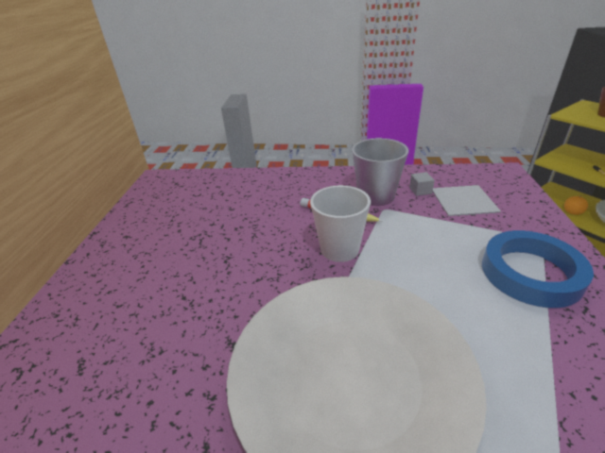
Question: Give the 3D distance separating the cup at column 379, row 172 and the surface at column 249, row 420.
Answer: Around 36.2 cm.

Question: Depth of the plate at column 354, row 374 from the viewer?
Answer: Around 33.5 cm.

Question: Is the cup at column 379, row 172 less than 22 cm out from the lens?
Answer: No.

